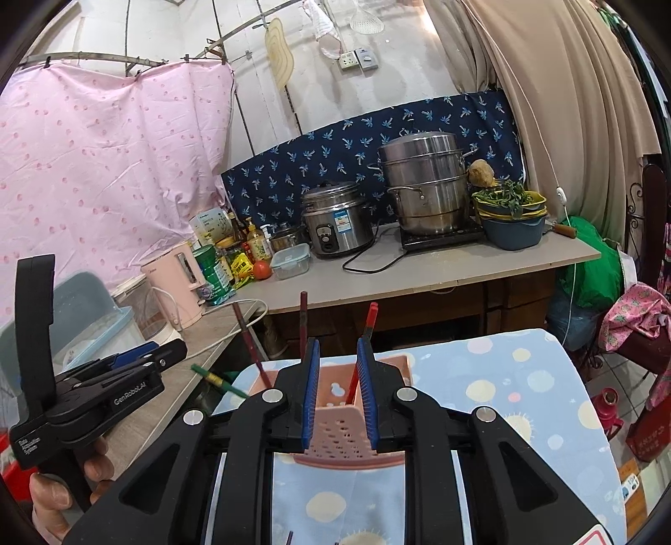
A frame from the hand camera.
Checking: how far is the red chopstick at (372, 316) from the spot at (325, 101)?
A: 1207 mm
B: 2071 mm
A
Distance from camera: which is greater, the red chopstick at (372, 316) or the spot at (243, 428)?
A: the spot at (243, 428)
B: the red chopstick at (372, 316)
B
Which is the more distant of the spot at (264, 359) and the spot at (234, 133)?
A: the spot at (234, 133)
B: the spot at (264, 359)
A
The spot at (318, 328) vs the spot at (157, 401), which is nearer the lens?
A: the spot at (157, 401)
B: the spot at (318, 328)
A
depth from camera for the spot at (325, 101)
A: 515 mm
B: 1043 mm
C: 2110 mm
D: 255 mm
B
Measure how far the spot at (243, 428) and the spot at (369, 463) are from each other.
A: 298 mm
B: 556 mm
C: 1037 mm
A
Say how far the spot at (318, 328) is from the spot at (234, 133).
A: 1822 mm
B: 1131 mm
B
Taking 580 mm as the threshold, is the spot at (369, 463) beyond it from the camera?
A: No
B: Yes
A
